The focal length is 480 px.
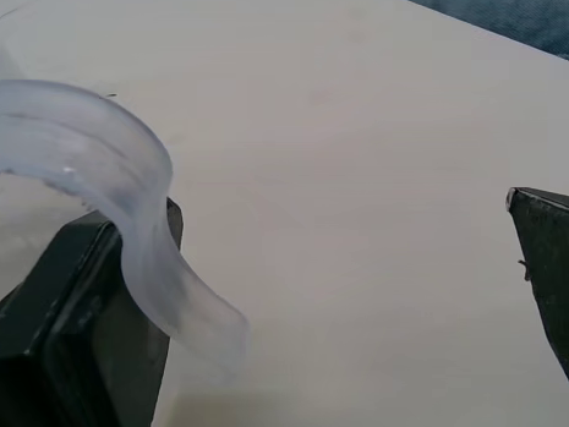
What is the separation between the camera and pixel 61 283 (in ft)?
0.207

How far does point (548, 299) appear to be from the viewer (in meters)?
0.082

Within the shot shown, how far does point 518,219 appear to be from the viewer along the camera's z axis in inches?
3.72

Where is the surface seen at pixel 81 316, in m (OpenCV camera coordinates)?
(-0.025, 0.013, 0.061)

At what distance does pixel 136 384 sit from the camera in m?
0.071

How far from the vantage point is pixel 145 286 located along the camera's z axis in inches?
2.87

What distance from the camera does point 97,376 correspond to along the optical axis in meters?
0.063

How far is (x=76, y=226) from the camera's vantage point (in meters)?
0.070

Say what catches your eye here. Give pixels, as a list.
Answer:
- curved clear handle (130, 218)

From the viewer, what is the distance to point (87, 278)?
0.065 metres
